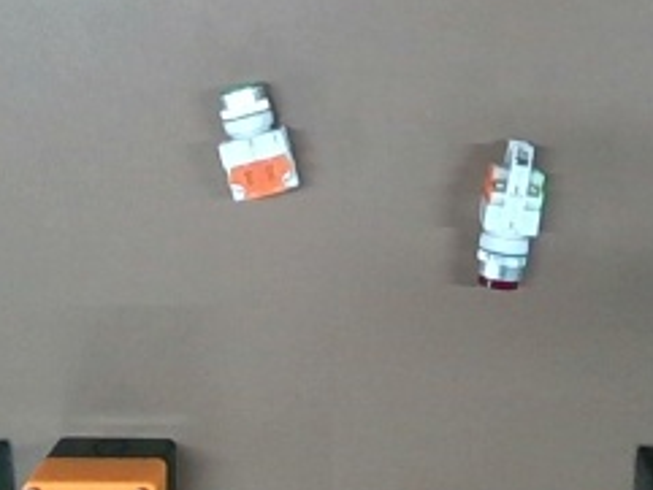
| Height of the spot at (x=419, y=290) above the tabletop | 0.0 inches. |
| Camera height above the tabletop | 24.0 inches. |
